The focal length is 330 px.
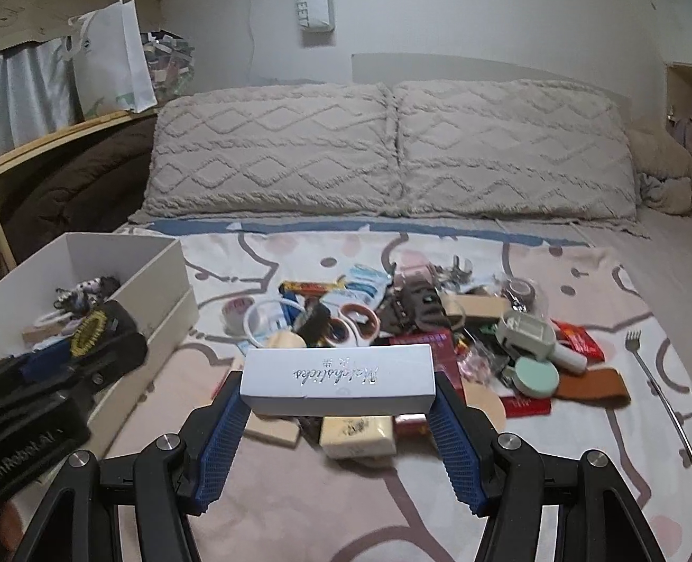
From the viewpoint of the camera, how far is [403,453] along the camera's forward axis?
231 mm

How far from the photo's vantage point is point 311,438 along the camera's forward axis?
0.250m

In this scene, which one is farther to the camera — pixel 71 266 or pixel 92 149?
pixel 92 149

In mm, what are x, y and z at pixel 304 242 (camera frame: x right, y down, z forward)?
(-67, -63, 528)

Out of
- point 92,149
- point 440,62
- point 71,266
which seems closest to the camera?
point 71,266

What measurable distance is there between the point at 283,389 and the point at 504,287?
357mm

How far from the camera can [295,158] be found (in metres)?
0.707

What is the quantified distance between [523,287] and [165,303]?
0.440 m

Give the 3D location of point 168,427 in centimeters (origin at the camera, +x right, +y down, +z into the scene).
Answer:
(-17.0, 13.9, 25.8)

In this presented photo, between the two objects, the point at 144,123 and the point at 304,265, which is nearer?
the point at 304,265

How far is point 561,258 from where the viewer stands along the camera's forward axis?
0.447 meters

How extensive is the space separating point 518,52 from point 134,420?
1441 millimetres

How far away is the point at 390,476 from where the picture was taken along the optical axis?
8.47 inches

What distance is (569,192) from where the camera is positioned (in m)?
0.621

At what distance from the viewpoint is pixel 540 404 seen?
9.88 inches

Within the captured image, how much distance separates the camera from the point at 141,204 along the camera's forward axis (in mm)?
768

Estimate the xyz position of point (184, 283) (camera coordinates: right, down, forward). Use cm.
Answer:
(-20.2, 0.1, 37.6)

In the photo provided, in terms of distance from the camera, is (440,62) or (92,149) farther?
(440,62)

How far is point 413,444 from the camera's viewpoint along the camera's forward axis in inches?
9.35

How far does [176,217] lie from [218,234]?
0.843 ft

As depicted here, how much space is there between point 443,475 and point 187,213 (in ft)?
2.492

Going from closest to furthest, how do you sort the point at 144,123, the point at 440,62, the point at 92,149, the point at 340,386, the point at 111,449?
1. the point at 340,386
2. the point at 111,449
3. the point at 92,149
4. the point at 144,123
5. the point at 440,62

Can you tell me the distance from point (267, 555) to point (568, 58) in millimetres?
1530
